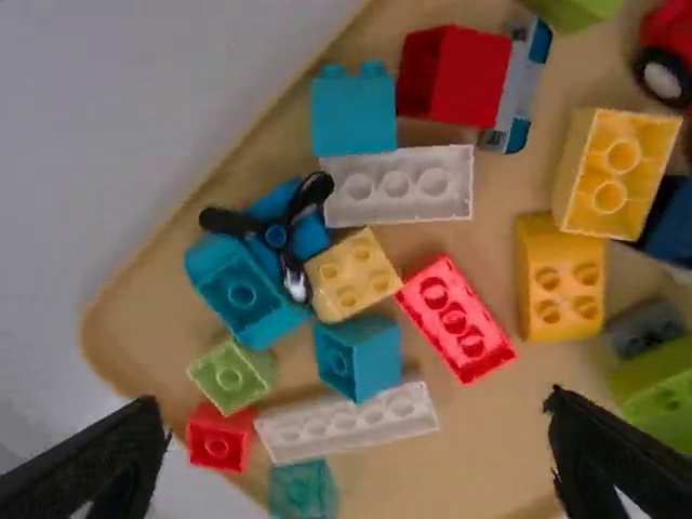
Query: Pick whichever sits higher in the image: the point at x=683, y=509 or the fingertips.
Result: the fingertips
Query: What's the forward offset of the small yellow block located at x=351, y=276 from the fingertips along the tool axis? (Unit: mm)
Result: 100 mm
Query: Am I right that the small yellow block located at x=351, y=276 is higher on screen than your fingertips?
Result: yes
